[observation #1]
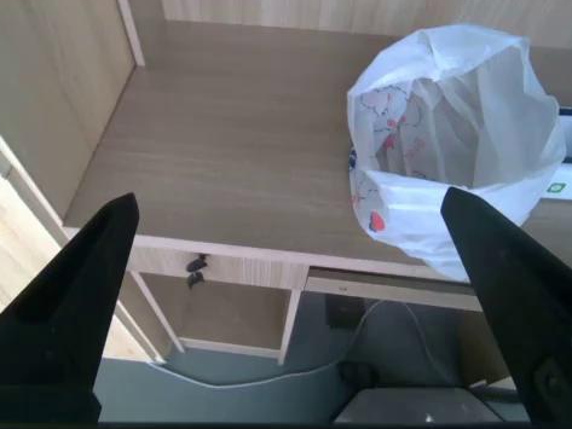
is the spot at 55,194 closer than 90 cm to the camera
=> Yes.
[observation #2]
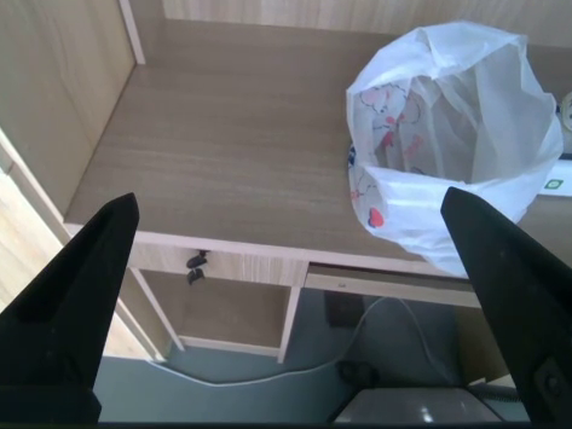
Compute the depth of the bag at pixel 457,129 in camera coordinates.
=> 61.0 cm.
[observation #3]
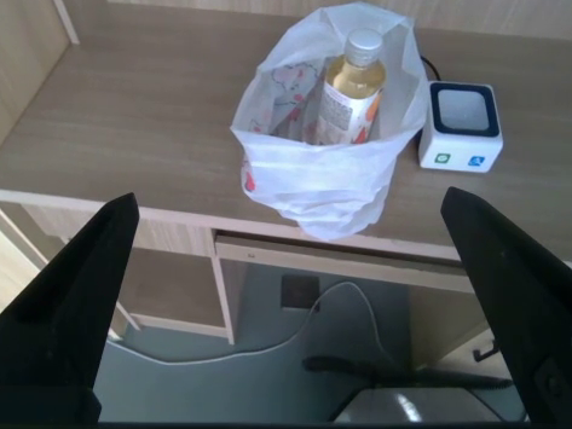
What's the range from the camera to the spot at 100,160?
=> 54.9 cm.
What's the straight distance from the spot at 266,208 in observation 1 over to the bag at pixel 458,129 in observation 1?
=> 31.0 cm.
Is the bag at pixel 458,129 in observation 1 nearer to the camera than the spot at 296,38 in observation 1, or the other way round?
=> The bag at pixel 458,129 in observation 1.
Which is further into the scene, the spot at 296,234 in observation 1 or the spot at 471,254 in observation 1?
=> The spot at 296,234 in observation 1.
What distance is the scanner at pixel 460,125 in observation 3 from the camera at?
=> 55.5 cm.
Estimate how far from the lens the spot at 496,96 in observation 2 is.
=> 54.5 cm.
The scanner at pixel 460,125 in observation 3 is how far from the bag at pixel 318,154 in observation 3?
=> 24.8 cm.
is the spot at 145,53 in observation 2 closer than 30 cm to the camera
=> No.
